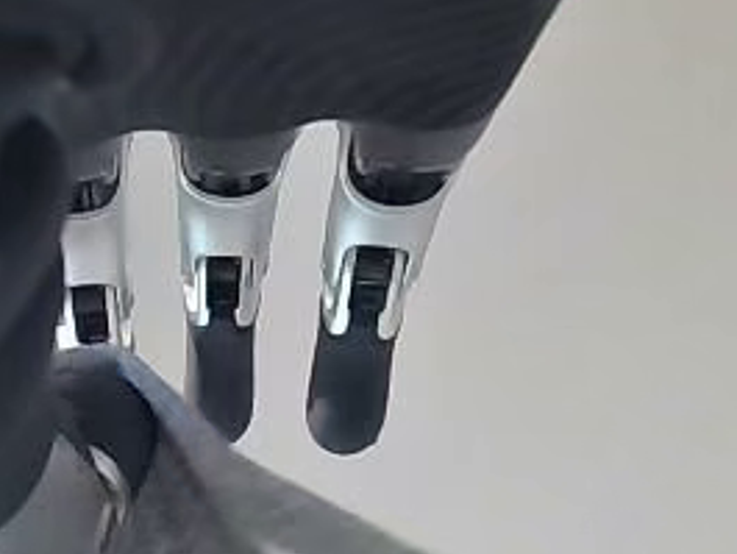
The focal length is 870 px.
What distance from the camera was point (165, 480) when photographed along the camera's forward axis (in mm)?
121

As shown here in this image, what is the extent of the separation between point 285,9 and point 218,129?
23 millimetres

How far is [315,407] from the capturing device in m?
0.172

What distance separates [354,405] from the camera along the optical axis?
0.170 m

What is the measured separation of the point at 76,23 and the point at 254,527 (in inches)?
3.11

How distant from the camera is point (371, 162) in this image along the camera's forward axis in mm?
130

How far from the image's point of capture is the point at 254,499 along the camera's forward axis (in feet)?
0.412

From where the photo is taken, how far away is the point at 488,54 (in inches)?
4.02

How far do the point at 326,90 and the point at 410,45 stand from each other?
0.034 feet

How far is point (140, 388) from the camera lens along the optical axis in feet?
0.424

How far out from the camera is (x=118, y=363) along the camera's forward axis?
0.429 ft

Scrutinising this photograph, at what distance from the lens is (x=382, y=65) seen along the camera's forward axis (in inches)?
3.91

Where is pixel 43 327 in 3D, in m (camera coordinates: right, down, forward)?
(-0.031, 0.005, 0.080)

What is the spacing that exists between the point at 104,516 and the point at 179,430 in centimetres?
2.3

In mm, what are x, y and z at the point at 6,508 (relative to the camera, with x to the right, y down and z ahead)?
(-38, 24, 85)

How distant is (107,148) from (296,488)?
58mm

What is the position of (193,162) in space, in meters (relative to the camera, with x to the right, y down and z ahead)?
(-0.026, -0.017, 0.130)
